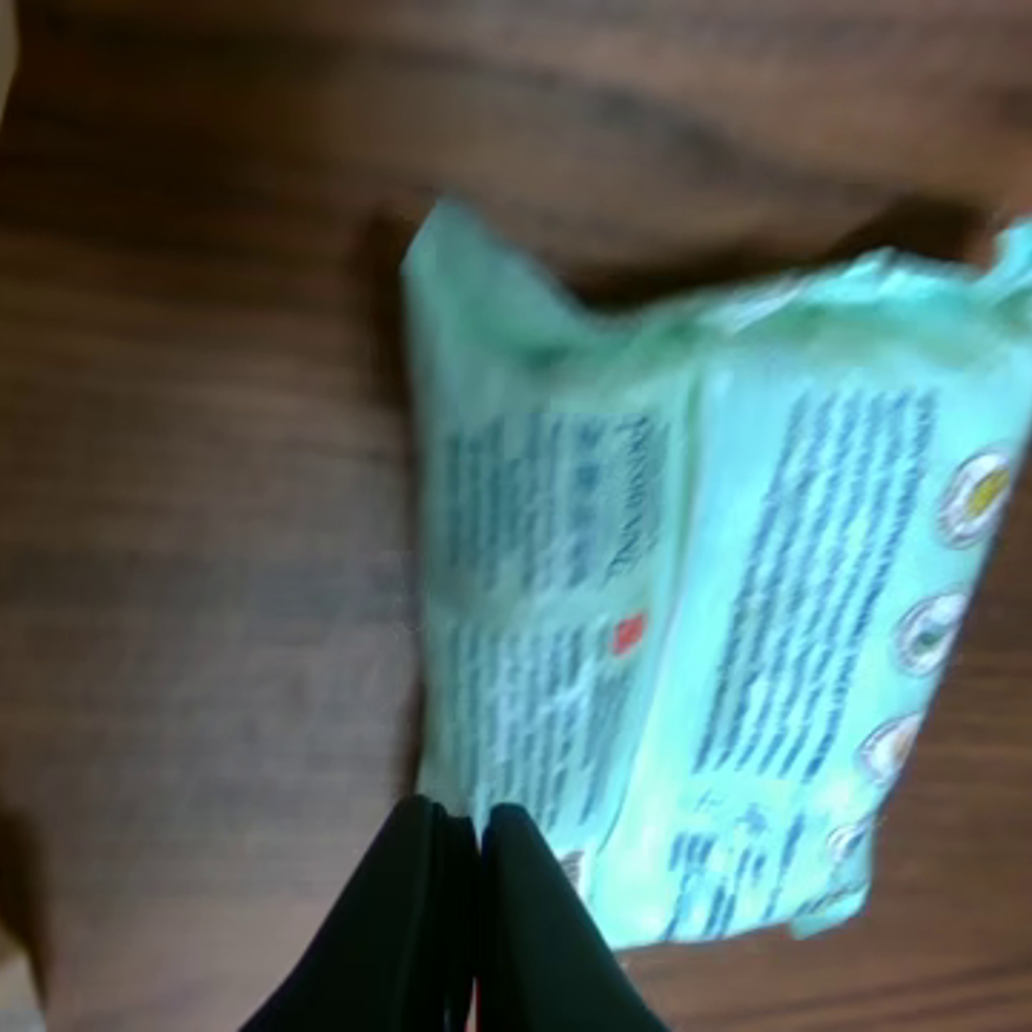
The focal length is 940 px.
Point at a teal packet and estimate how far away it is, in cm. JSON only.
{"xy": [723, 460], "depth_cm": 10.4}
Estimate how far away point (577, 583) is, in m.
0.11
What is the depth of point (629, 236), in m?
0.12
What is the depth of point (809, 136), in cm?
11.6
